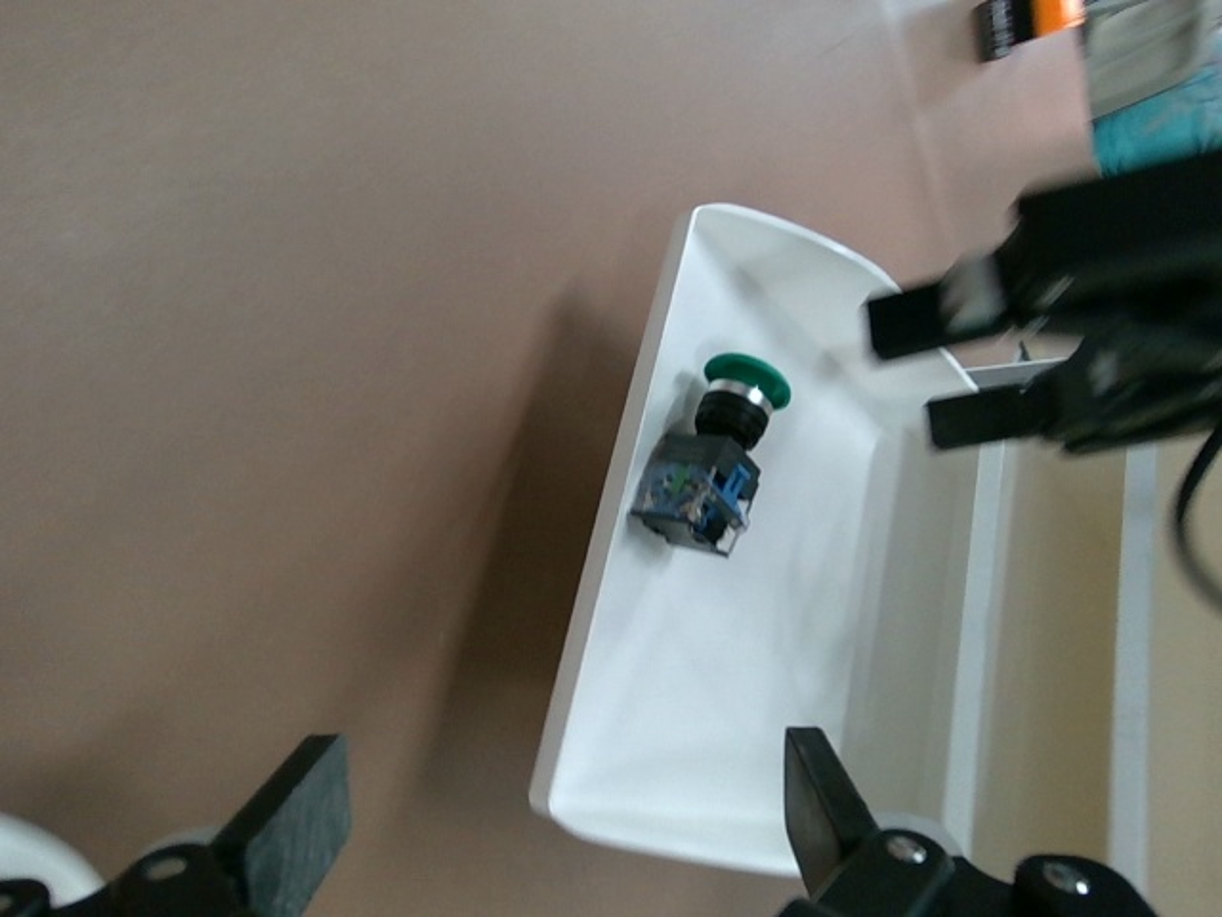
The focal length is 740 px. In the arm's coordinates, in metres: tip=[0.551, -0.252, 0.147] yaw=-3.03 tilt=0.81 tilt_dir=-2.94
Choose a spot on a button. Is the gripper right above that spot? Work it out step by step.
Button: at (715, 459)
Spot straight below the gripper: (279, 633)
Offset right in the image ≈ 0.132 m
Offset up in the image ≈ 0.061 m
Image right, in the arm's axes = (cos(yaw), sin(yaw)) = (cos(-3.03), sin(-3.03)) = (-0.994, -0.111)
Image up, in the arm's axes = (-sin(yaw), cos(yaw)) = (0.111, -0.994)
Move = offset right · image right + offset up · image up = 0.132 · (-0.994, -0.111) + 0.061 · (0.111, -0.994) = (-0.124, -0.075) m
Target = tip + move = (0.551, -0.252) + (-0.124, -0.075) = (0.427, -0.327) m
Distance to move = √((-0.124)² + (-0.075)²) = 0.145 m
Lined up (within 0.02 m)? 0.145 ≥ 0.02, so no
